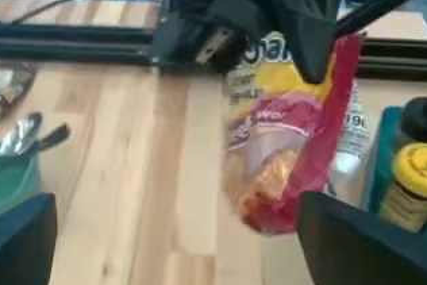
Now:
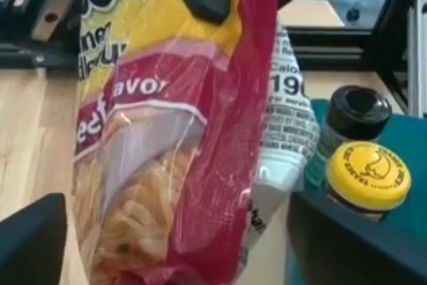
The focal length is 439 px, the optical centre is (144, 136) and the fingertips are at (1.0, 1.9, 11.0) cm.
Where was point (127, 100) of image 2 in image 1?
[263, 121]
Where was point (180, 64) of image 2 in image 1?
[293, 105]
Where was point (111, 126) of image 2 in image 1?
[254, 134]
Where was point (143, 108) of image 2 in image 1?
[272, 127]
